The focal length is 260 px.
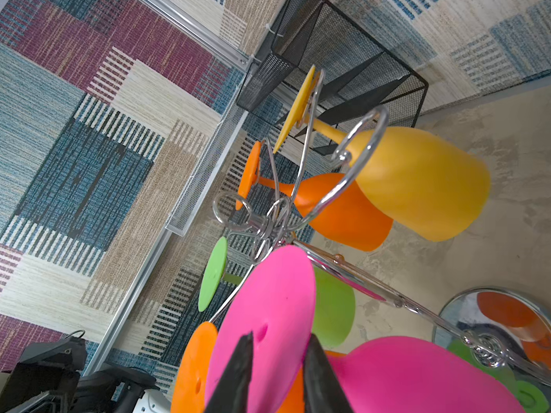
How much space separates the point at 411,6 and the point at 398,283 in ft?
1.46

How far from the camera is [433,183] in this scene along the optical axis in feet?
0.70

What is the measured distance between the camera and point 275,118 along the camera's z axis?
84.8 cm

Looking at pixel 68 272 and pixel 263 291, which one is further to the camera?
pixel 68 272

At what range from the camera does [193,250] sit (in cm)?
78.8

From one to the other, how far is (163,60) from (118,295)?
61.9 cm

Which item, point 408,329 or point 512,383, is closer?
point 512,383

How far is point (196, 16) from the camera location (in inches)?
27.75

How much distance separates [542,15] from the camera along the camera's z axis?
0.35 meters

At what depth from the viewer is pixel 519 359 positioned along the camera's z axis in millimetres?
283

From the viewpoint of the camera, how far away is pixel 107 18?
68.0 centimetres

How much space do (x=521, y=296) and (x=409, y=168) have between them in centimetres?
23.1

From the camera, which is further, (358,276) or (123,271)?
(123,271)

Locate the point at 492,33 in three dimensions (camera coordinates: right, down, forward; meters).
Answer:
(0.342, -0.256, 0.404)

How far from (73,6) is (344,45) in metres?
0.68

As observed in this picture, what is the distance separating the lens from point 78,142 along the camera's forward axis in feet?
2.22

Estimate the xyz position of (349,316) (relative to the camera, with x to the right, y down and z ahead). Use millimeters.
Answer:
(86, 119, 308)

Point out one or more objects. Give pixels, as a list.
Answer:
- pink glass [273, 312]
